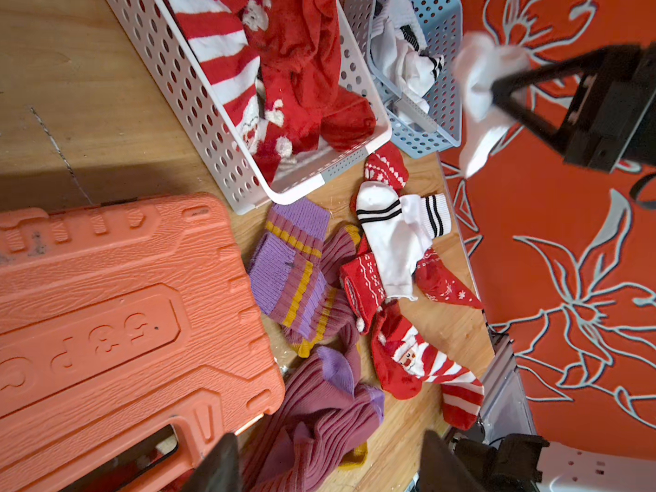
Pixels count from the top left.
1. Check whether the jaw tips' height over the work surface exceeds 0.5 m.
no
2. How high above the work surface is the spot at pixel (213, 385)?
0.058 m
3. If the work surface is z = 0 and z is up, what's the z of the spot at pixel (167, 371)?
0.057 m
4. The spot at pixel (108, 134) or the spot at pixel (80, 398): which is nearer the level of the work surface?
the spot at pixel (108, 134)
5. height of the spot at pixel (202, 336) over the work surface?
0.057 m
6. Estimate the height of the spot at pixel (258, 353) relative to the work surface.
0.057 m
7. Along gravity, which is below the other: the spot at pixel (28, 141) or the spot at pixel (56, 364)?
the spot at pixel (28, 141)
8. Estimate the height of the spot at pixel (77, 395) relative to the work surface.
0.057 m
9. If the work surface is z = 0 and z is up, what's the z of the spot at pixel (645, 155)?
0.289 m
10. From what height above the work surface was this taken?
0.308 m
